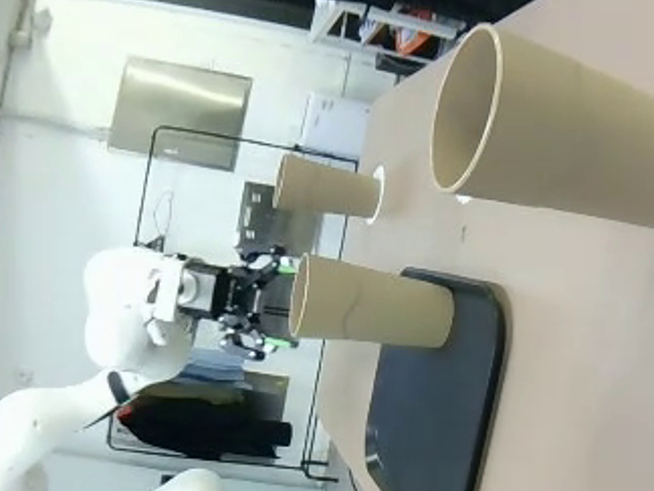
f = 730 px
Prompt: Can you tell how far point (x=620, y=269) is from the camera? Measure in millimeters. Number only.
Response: 463

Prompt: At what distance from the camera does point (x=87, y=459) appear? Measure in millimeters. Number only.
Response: 4411

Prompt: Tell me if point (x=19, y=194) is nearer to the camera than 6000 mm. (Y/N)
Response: Y

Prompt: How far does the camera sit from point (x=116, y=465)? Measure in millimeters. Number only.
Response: 4424

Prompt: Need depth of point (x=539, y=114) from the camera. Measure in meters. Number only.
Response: 0.320

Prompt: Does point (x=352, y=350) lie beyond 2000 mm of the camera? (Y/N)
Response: N

